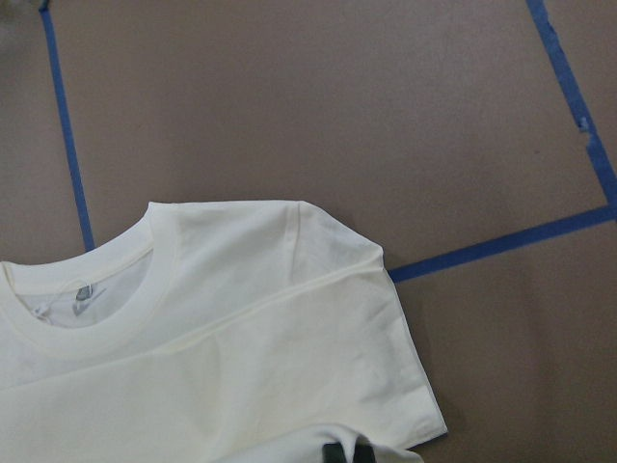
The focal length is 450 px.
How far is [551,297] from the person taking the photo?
289mm

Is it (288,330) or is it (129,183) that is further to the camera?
(129,183)

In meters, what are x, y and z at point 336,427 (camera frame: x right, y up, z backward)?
(0.012, -0.083, -0.188)

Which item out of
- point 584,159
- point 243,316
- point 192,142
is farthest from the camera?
point 192,142

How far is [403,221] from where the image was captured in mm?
322

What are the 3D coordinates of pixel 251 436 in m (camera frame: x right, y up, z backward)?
(-0.043, -0.151, -0.326)

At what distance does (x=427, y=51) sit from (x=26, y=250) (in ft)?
1.274

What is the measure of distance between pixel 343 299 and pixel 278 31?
0.732ft

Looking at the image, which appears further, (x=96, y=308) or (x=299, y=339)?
(x=96, y=308)

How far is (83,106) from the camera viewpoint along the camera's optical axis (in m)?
0.411

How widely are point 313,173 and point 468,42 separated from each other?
0.146 m

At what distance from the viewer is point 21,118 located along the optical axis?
0.429 meters

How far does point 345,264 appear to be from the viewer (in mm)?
324

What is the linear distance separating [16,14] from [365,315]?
455 millimetres

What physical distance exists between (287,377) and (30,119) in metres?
0.346

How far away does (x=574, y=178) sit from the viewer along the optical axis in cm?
29.3

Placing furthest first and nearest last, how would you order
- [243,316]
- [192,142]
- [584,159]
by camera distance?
[192,142]
[243,316]
[584,159]

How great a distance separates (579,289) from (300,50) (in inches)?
10.50

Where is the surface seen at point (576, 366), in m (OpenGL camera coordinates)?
(0.169, -0.086, -0.281)

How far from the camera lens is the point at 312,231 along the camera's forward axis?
33.7cm

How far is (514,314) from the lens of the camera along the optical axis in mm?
294

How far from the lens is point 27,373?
389mm

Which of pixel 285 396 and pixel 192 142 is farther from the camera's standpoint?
pixel 192 142
